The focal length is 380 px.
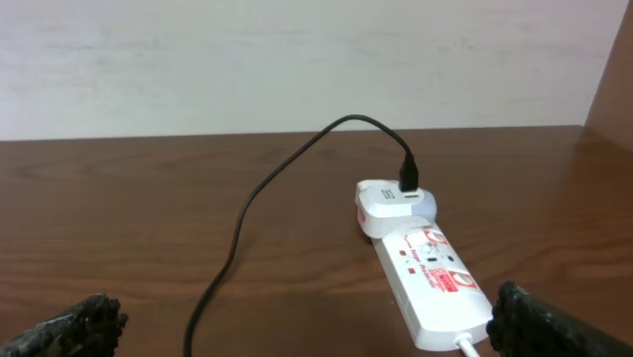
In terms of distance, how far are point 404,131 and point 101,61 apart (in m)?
0.479

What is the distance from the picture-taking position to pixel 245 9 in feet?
1.729

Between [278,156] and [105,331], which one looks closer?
[105,331]

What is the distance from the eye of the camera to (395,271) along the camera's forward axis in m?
0.318

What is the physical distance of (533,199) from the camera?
46.6 cm

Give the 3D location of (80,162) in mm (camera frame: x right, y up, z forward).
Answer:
(-335, 23, 515)

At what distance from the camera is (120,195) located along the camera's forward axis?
441 millimetres

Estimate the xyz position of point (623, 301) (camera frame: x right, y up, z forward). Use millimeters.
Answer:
(258, -104, 328)

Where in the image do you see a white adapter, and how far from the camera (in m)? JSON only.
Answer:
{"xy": [391, 201], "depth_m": 0.346}

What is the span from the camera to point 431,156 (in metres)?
0.559

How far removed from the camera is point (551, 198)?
470 millimetres

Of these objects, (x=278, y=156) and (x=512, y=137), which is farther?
(x=512, y=137)

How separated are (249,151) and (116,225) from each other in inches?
8.58

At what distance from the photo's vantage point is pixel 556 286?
341 mm

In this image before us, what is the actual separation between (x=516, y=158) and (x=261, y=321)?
1.472ft

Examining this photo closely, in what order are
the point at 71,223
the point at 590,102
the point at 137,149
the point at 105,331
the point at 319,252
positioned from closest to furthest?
the point at 105,331, the point at 319,252, the point at 71,223, the point at 137,149, the point at 590,102

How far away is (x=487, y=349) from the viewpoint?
0.906 feet

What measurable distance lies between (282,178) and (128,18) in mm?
311
